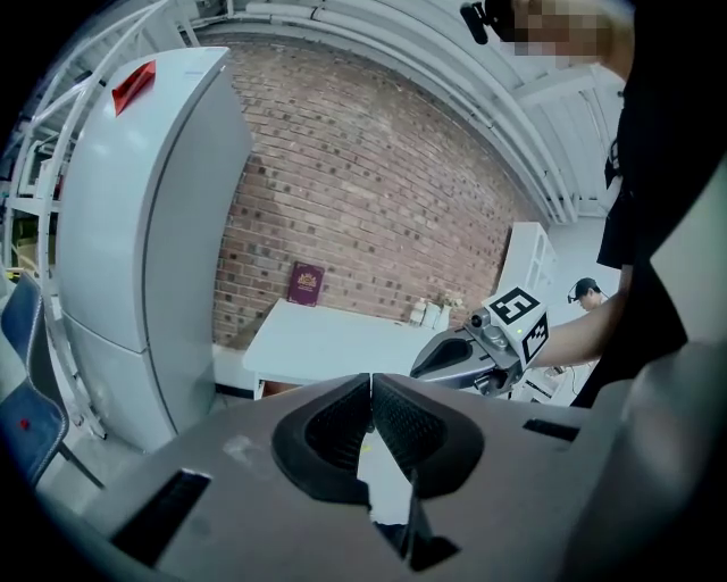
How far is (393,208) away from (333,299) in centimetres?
65.2

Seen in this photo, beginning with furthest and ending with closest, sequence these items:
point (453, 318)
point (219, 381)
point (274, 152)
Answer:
point (453, 318), point (219, 381), point (274, 152)

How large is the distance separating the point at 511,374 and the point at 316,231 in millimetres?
936

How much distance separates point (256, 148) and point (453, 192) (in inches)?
50.40

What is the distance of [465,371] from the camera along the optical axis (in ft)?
0.578

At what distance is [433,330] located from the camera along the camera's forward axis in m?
1.175

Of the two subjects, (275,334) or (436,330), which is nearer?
(275,334)

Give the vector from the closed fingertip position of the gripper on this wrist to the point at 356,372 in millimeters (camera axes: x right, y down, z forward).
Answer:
(-42, 193, 384)

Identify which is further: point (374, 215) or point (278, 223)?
point (374, 215)

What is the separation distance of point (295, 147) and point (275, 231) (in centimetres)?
46.8

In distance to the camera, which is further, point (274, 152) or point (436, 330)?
point (436, 330)

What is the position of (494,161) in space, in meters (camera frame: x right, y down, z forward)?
(1.184, -1.204, 1.161)

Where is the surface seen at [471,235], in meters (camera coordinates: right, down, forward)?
(0.840, -0.445, 1.230)

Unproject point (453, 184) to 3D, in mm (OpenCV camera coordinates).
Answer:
(631, -779, 1068)

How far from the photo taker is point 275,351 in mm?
454

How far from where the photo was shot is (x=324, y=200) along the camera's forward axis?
2.756 ft

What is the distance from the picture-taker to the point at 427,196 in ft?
3.361

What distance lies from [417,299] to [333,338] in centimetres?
72.9

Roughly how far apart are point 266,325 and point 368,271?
2.083 ft

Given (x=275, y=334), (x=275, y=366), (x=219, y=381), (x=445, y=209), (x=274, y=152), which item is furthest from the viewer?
(x=445, y=209)

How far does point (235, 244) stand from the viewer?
0.744 m

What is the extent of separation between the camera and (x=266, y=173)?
70.4 cm

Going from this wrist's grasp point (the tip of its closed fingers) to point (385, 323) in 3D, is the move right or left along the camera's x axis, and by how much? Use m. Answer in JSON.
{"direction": "right", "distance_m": 0.104}

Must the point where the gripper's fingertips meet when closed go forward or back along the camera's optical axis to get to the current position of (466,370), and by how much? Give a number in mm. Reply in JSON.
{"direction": "forward", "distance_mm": 67}

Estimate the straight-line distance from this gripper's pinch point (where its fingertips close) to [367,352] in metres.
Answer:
0.552

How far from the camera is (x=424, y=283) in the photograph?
46.31 inches

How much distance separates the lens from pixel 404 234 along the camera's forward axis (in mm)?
1039
